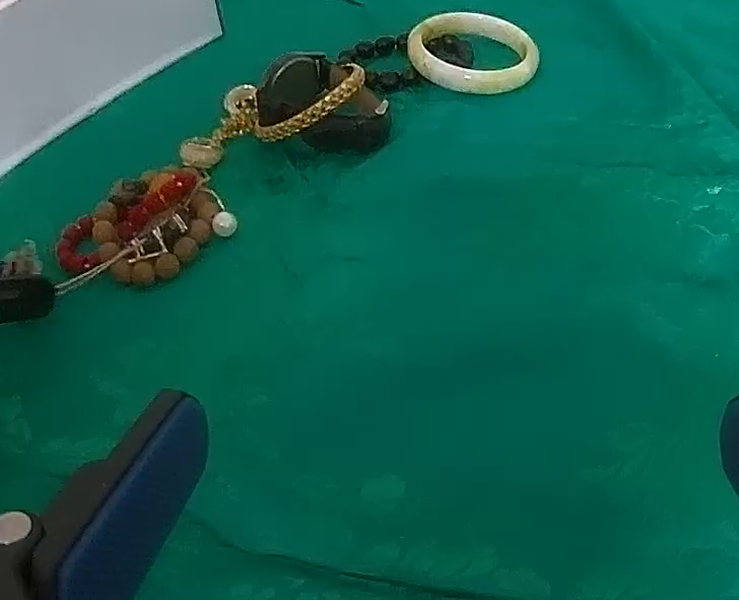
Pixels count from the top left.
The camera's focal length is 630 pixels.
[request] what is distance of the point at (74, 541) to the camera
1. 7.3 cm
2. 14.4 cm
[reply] 1
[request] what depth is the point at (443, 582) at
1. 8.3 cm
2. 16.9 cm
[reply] 2
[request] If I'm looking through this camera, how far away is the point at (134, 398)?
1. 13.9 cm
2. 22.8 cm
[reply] 2
